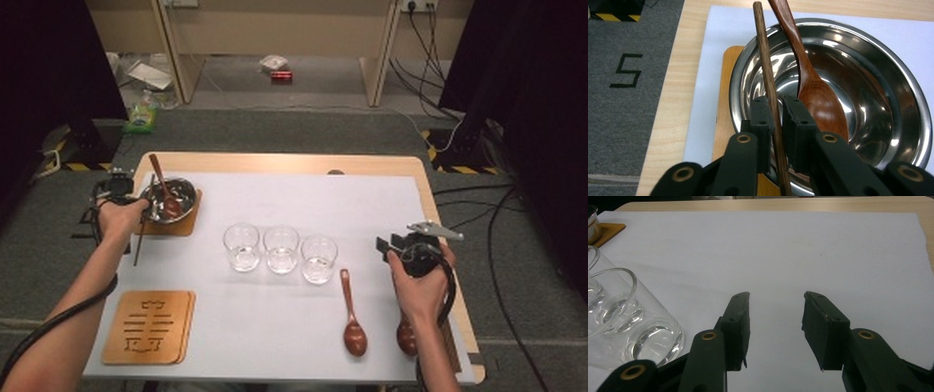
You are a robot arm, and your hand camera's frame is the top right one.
Guess how far the steel bowl at (910, 110) is from the lens. I need it in inches. Reply in plain English. 4.9 inches, roughly.
Has point (922, 34) got more than 16 inches of space between it and the camera? True or false? false
From the camera, how far is point (888, 54) in inches? Reply in plain English. Maybe 5.4 inches.
What's the z-distance of point (911, 135) from the camera in inches? Reply in plain English. It's roughly 4.6 inches from the lens.
Compute the norm of the vector from point (759, 42) to the steel bowl at (910, 110). I need it in inches. Reply in plain English. Roughly 4.6 inches.
What depth does the camera see point (640, 120) at in inches? Reply in plain English. 31.1 inches from the camera.
Going by depth from the camera, is point (759, 42) the nearer one relative to point (913, 32)? True or false? true
How much distance separates the camera from point (659, 12) in inches? Reply in plain English. That's 41.6 inches.
